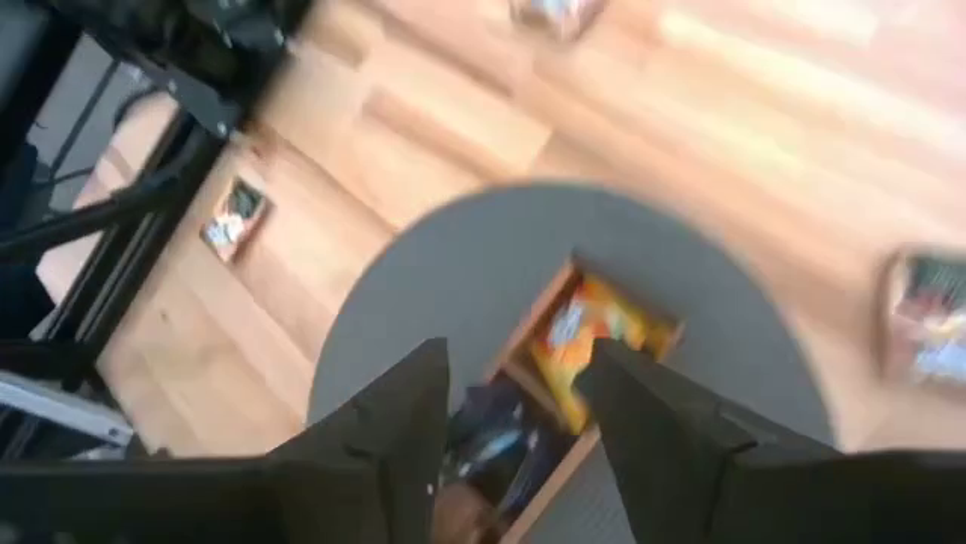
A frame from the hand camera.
### Say how far the tool tip is from the packet at pixel (x=935, y=309). No need to be exact.
28 centimetres

